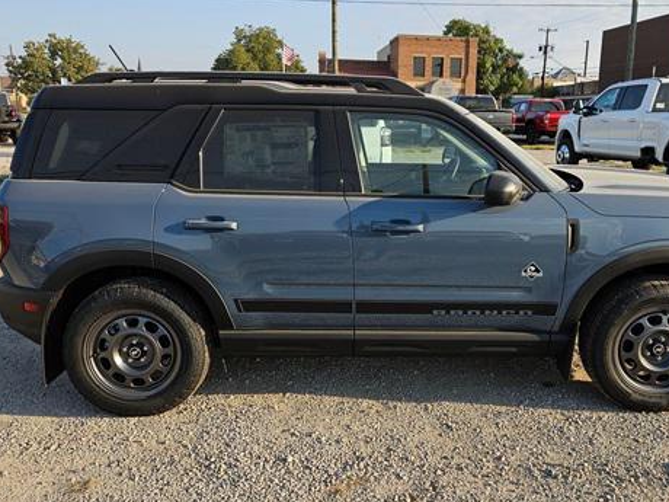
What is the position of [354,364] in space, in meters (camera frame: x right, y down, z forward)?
(0.13, 0.75, 4.24)

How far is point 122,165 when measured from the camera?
11.6 ft

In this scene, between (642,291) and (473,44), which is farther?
(473,44)

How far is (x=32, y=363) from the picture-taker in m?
4.40

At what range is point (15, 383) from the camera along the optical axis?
162 inches

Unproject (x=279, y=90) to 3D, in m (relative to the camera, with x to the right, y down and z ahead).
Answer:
(-0.30, -0.88, 3.49)

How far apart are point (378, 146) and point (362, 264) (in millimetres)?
687

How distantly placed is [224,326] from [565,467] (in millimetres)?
1899

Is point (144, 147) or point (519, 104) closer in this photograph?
point (144, 147)

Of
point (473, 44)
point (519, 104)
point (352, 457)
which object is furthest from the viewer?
point (473, 44)

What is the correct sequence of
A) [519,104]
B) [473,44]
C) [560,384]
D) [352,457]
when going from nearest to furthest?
[352,457] → [560,384] → [519,104] → [473,44]

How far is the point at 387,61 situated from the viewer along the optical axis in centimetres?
6221

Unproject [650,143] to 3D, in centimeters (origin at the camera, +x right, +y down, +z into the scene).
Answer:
(576, -196, 1110)

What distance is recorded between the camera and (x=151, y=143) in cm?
352

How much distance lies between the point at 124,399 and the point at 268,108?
1.79m

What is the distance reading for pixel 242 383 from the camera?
4024 millimetres

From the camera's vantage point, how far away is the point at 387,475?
3015 mm

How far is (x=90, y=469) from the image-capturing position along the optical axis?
3155 mm

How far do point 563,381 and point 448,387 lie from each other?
718 mm

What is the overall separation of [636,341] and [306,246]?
1899mm

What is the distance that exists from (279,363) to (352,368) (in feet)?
1.64

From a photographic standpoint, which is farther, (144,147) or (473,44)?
(473,44)

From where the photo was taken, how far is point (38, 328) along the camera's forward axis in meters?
3.60
